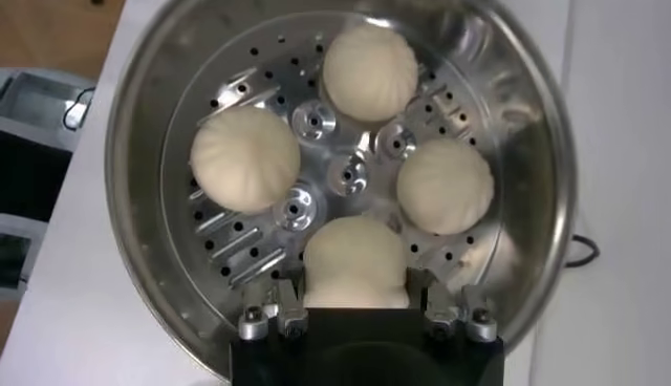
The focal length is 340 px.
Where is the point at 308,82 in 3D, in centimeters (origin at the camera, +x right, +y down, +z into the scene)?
(-2.5, -9.3, 28.4)

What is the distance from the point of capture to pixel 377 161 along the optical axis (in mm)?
283

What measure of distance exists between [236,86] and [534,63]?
22.1 cm

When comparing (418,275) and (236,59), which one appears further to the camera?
(236,59)

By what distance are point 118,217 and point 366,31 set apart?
207 mm

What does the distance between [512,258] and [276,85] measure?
22.4 centimetres

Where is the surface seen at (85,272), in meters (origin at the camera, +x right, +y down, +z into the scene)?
(-0.274, 0.084, 0.367)

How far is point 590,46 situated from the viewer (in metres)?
0.493

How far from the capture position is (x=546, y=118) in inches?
9.37

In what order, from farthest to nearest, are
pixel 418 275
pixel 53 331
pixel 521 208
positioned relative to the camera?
pixel 53 331 > pixel 521 208 > pixel 418 275

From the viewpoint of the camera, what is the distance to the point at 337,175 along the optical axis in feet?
0.911

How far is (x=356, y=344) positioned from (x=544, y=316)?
0.410 meters

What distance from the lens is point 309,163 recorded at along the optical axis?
27.6 cm

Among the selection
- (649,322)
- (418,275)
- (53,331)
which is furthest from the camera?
(649,322)

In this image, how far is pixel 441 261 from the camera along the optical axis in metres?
0.283

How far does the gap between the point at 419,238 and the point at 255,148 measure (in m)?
0.150

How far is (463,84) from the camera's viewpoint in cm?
28.6

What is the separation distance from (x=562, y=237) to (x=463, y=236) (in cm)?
7.0

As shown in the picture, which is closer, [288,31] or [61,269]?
[288,31]

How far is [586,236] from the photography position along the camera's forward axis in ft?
1.528

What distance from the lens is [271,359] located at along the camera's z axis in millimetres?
130

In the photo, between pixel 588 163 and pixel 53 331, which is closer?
pixel 53 331

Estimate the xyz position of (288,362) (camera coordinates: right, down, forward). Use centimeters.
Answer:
(-1.9, 6.3, 12.8)
